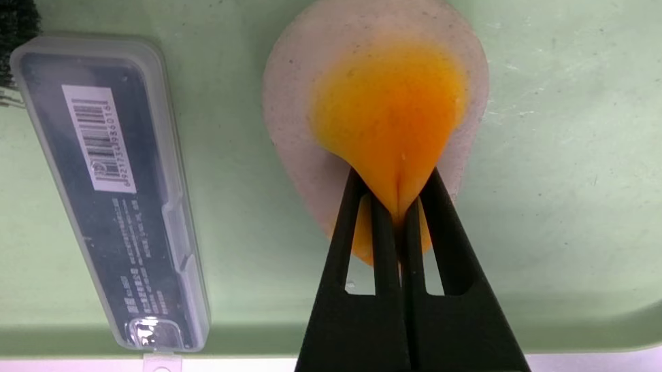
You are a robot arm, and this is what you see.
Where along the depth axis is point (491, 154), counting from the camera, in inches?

5.5in

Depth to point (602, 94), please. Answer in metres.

0.125m

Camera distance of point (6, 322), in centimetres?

20.3cm

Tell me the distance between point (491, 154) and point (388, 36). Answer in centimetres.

5.4cm

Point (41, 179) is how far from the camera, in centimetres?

15.4cm

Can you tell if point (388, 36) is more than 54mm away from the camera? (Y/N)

Y

